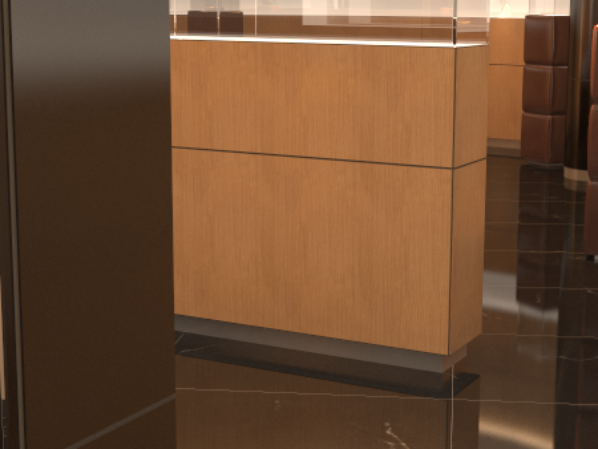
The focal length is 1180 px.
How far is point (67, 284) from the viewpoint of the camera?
6.15 ft

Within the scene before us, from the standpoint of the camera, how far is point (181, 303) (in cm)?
583

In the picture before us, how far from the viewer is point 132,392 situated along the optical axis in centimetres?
205

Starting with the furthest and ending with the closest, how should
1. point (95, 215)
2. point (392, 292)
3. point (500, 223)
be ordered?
point (500, 223), point (392, 292), point (95, 215)

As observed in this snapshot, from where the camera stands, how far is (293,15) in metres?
5.27

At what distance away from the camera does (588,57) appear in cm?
1056

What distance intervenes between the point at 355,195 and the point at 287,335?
81 cm

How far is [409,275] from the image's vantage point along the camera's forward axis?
5199mm

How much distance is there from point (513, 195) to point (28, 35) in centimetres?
851

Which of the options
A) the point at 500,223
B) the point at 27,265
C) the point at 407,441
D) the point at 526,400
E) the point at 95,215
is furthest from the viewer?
the point at 500,223

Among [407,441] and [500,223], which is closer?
[407,441]

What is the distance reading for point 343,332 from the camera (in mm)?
5412

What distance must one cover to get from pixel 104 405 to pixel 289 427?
269cm

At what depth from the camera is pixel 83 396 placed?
76.2 inches

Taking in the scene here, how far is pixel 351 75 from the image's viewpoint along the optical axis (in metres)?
5.17

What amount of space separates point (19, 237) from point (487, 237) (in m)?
6.70

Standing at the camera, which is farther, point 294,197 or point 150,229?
point 294,197

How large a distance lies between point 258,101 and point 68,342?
143 inches

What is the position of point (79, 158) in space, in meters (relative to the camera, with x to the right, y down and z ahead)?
(-0.35, -0.10, 1.87)

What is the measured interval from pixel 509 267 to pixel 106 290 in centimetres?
559

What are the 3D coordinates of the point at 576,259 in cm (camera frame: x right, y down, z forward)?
(178, 23, 753)

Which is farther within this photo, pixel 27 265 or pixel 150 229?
pixel 150 229

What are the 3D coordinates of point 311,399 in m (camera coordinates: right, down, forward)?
(0.05, 0.73, 4.93)
